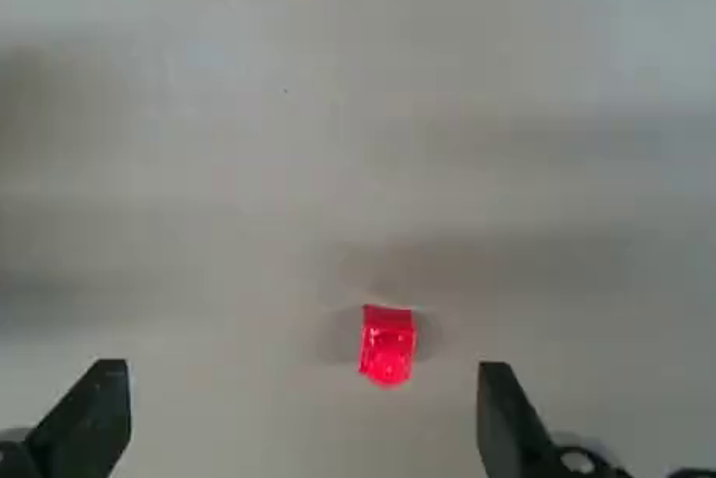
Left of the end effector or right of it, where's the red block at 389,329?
Right.
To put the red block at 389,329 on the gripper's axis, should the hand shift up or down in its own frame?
Down.
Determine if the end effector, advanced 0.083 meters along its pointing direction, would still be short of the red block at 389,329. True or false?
True.
